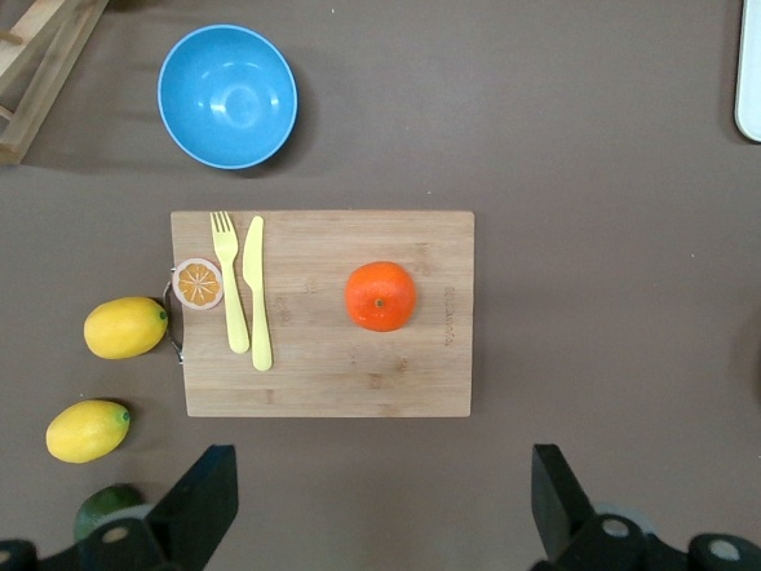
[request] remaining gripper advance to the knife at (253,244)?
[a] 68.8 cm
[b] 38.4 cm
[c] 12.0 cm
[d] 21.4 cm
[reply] b
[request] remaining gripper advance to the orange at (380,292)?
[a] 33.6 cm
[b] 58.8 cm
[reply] a
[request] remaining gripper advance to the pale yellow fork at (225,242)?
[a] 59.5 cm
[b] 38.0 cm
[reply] b
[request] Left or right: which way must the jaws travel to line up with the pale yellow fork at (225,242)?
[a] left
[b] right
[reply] a
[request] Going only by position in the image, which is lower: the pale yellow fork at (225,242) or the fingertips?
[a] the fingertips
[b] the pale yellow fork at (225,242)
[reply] a
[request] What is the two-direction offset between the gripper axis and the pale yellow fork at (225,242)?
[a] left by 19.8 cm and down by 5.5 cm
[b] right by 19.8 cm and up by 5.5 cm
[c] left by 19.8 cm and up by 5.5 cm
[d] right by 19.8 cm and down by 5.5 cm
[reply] c
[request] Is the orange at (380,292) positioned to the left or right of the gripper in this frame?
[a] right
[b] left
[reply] b
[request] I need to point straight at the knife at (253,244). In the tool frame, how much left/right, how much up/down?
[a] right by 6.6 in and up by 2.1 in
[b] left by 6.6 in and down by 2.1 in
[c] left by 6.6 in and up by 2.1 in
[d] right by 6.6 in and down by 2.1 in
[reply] c
